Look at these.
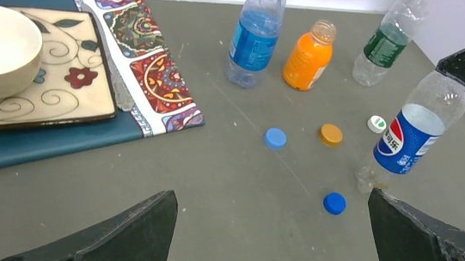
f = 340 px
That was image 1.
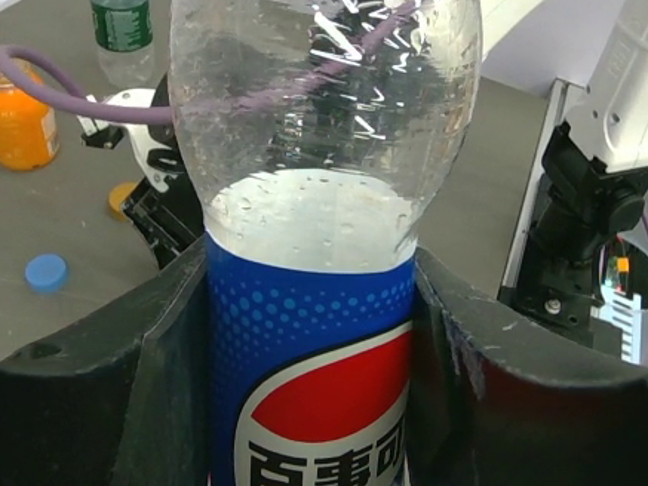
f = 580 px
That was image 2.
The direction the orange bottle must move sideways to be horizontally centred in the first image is left.
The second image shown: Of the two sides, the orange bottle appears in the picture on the left.
